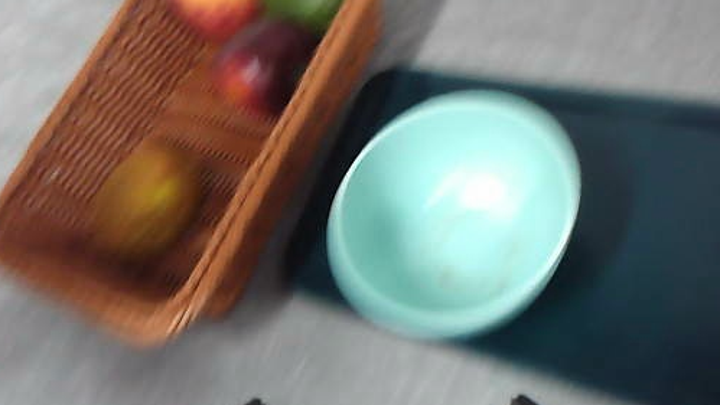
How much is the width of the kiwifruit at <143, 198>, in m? 0.077 m.
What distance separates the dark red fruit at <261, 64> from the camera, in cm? 39.4 cm.
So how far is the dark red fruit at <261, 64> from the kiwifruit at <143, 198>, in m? 0.110 m.
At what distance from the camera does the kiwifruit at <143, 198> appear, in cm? 40.1 cm.
